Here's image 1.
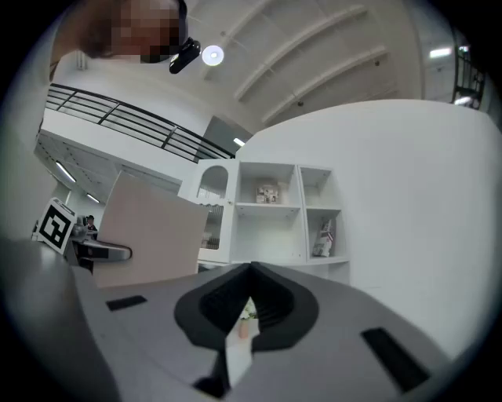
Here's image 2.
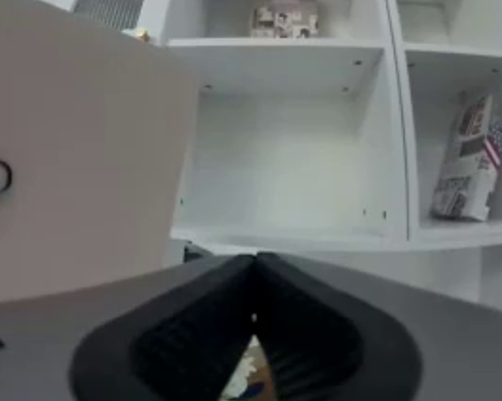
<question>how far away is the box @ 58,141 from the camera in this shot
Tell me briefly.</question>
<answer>0.212 m, roughly.</answer>
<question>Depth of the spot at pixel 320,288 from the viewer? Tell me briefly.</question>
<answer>Estimated at 0.090 m.</answer>
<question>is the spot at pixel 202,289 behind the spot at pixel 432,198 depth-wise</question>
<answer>No.</answer>
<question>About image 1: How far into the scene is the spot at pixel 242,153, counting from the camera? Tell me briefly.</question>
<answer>It's 2.492 m away.</answer>
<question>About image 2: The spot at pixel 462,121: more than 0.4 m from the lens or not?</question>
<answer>Yes.</answer>
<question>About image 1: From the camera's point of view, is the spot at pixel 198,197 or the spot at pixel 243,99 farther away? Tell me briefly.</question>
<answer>It would be the spot at pixel 243,99.</answer>
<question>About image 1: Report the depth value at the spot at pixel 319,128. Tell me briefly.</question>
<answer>It's roughly 1.159 m from the lens.</answer>
